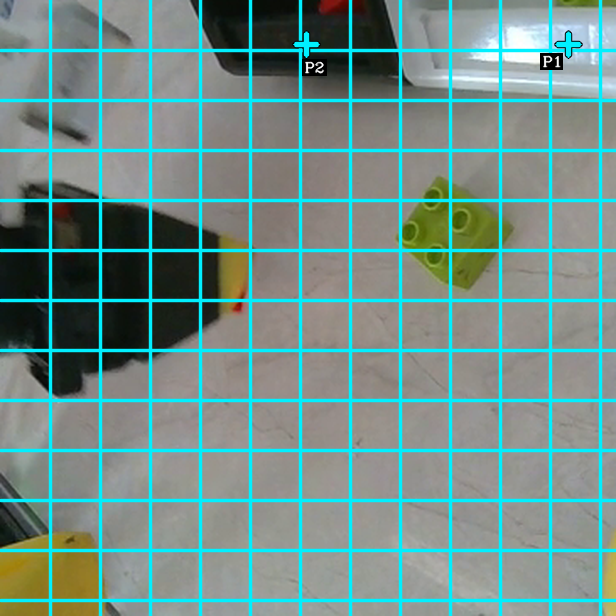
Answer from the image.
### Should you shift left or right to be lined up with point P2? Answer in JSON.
{"value": "left"}

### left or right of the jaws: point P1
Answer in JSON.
{"value": "right"}

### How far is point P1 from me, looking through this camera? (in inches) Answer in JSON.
{"value_in": 8.2}

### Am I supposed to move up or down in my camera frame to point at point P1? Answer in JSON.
{"value": "up"}

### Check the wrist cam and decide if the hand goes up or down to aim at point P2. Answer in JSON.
{"value": "up"}

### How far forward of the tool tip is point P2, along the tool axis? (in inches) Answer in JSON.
{"value_in": 9.6}

